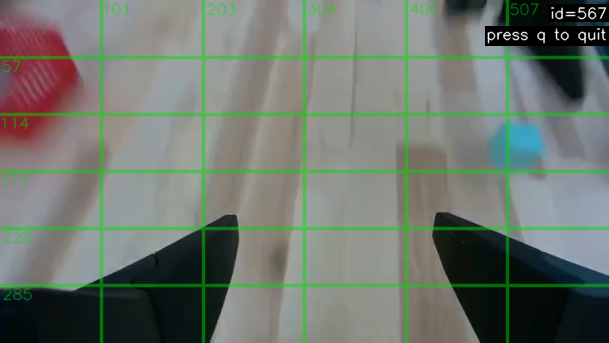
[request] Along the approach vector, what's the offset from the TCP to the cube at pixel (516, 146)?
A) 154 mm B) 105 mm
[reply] A
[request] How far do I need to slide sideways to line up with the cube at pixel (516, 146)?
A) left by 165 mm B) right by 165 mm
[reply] B
